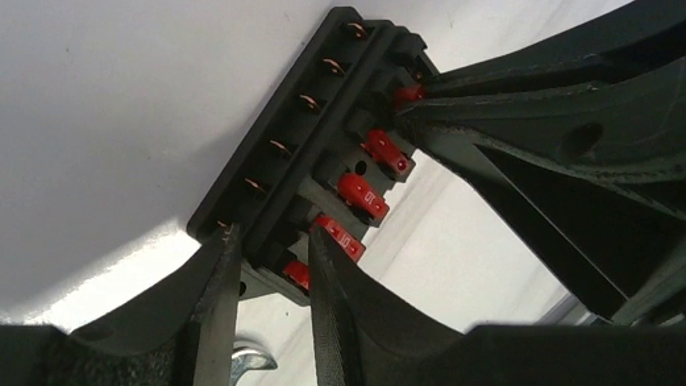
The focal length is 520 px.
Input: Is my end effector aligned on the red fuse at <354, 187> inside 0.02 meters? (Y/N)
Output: N
